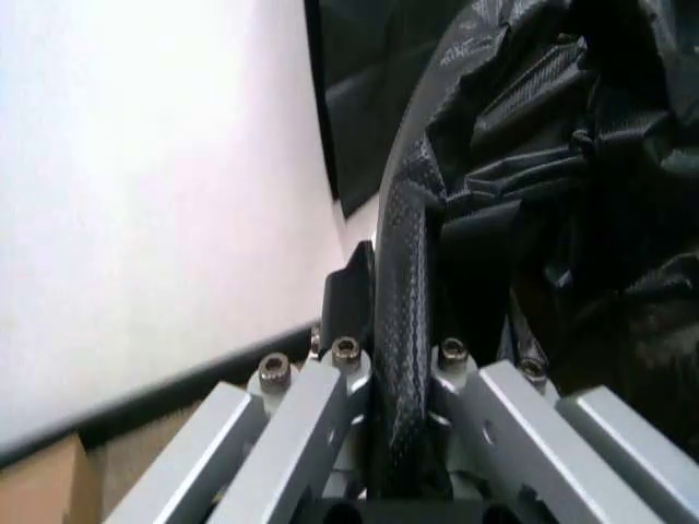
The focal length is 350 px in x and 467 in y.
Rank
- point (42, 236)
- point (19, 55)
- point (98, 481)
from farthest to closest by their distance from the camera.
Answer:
point (98, 481), point (42, 236), point (19, 55)

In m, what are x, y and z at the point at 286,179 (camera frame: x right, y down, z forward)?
(-0.073, -0.075, 0.417)

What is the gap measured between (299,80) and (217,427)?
0.345m

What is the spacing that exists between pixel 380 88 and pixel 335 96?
56mm

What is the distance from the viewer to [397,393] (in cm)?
8.7

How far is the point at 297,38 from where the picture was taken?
0.355 meters

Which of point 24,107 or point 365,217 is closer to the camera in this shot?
point 24,107

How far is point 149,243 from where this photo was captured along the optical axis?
0.396 metres

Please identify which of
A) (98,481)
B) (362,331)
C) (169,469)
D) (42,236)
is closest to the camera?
(169,469)

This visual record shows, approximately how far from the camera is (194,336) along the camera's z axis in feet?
1.549

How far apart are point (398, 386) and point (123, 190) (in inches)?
14.81

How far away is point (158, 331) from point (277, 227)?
0.602ft

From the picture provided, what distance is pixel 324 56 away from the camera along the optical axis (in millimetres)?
326

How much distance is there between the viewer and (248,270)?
45.4 centimetres

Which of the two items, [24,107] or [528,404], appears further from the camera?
[24,107]

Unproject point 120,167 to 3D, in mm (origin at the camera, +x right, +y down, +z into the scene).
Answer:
(-229, -73, 352)

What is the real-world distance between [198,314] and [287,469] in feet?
1.432

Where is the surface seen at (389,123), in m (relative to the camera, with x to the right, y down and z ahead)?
(0.046, -0.118, 0.398)

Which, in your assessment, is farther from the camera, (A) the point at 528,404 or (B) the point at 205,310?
(B) the point at 205,310

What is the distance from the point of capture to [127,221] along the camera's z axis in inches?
14.82

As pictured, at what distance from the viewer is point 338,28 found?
1.059 feet

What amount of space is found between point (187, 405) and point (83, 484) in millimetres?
132

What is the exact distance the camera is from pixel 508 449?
0.073 meters
